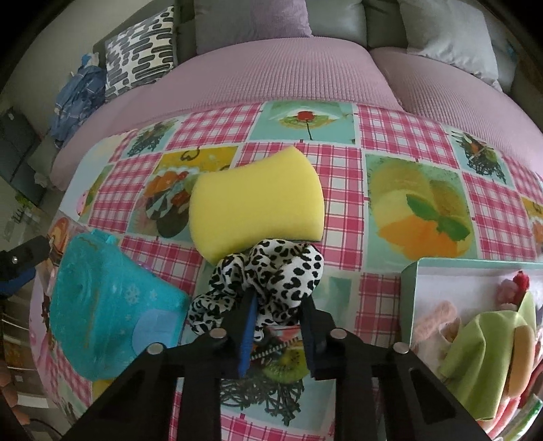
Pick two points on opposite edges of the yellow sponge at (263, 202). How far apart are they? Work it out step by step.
True span: about 9.6 cm
Endpoints: (188, 219), (322, 189)
Span in pixels = sqrt((322 - 188)^2 + (219 - 189)^2) = 137 px
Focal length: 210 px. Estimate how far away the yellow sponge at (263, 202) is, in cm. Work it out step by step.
Depth = focal length * true span / span in pixels = 210 * 9.6 / 137 = 14.7 cm
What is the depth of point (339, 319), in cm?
12.6
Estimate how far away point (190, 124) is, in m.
0.251
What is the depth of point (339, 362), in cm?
6.5
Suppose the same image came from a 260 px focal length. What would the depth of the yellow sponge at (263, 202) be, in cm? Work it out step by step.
Depth = focal length * true span / span in pixels = 260 * 9.6 / 137 = 18.2 cm
